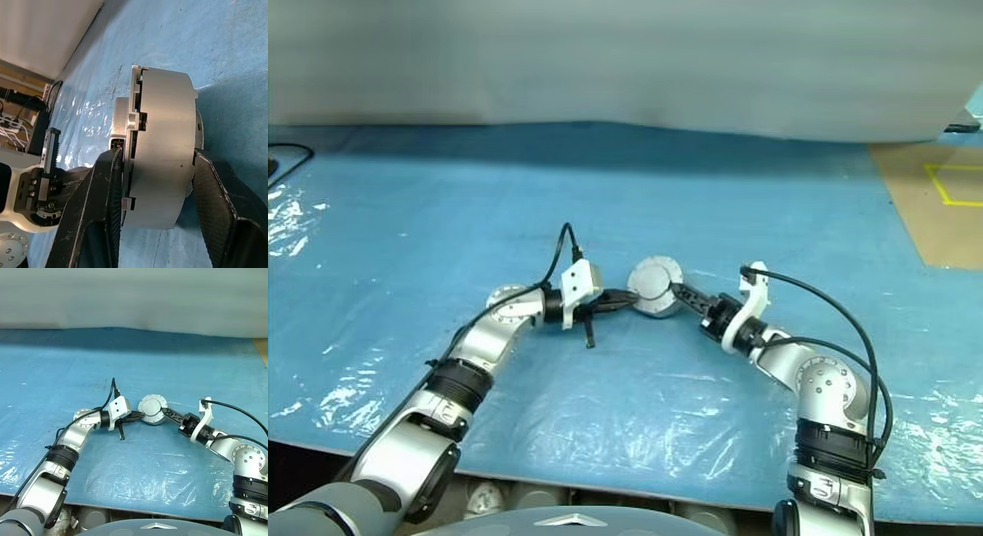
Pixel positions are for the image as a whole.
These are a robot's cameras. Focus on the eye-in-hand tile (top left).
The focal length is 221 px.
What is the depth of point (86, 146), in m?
0.332
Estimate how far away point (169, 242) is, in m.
0.133
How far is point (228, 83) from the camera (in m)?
0.132
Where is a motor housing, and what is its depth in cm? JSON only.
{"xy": [163, 139], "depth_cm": 9.1}
